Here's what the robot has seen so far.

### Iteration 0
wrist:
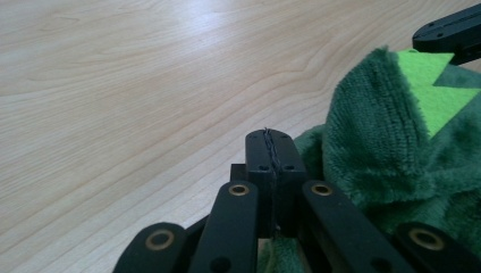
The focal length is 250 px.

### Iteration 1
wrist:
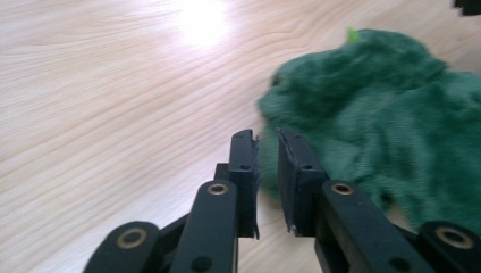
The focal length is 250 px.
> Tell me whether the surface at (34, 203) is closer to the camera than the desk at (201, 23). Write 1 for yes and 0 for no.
1
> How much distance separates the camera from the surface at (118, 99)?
19.5 cm.
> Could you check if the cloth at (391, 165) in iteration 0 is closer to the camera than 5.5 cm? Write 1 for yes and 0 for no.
0
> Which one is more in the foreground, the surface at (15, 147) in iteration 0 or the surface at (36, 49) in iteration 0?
The surface at (15, 147) in iteration 0.
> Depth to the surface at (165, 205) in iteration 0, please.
15.1 cm.
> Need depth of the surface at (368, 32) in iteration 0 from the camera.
26.5 cm.
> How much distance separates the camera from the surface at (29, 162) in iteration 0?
15.5 cm.
